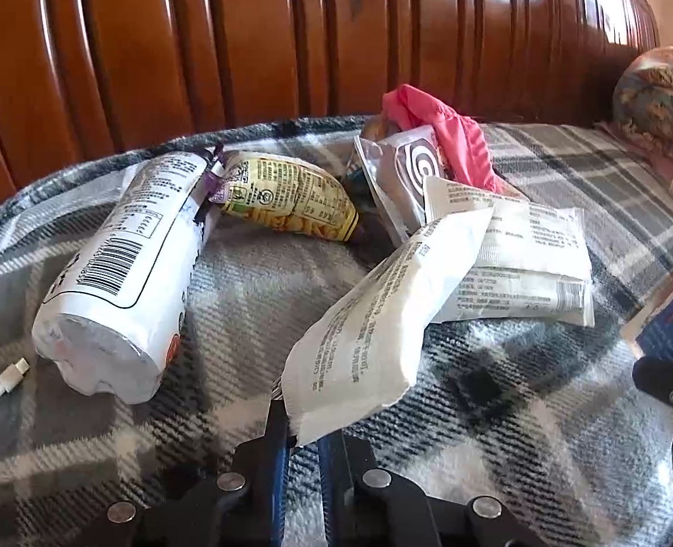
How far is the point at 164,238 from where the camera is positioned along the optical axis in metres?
0.20

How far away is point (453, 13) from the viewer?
1.266 ft

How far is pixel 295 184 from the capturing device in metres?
0.26

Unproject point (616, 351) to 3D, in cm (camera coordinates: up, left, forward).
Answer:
(-4.5, -19.1, 22.9)

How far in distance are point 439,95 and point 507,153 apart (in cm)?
10.4

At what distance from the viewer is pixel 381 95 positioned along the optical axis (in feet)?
1.36

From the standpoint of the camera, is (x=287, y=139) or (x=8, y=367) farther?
(x=287, y=139)

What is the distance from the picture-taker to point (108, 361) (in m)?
0.16

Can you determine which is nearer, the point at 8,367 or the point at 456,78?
the point at 8,367

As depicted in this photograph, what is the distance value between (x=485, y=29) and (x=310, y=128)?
25.6 centimetres

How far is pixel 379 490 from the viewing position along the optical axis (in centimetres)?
7.1

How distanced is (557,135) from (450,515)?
53.5cm

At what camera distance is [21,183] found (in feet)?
1.02

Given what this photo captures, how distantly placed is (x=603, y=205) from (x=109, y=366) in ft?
1.45

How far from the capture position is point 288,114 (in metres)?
0.39

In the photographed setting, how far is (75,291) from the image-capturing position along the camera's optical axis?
15.5 centimetres

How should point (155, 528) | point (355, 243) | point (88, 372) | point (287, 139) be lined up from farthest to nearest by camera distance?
point (287, 139), point (355, 243), point (88, 372), point (155, 528)

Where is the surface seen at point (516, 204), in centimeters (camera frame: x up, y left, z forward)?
(4.4, -10.8, 23.0)

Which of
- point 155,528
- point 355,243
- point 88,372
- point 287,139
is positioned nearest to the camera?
point 155,528

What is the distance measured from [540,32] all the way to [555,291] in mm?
432

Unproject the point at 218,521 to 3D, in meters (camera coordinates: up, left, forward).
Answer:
(-0.043, 0.020, 0.061)

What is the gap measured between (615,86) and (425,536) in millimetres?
796
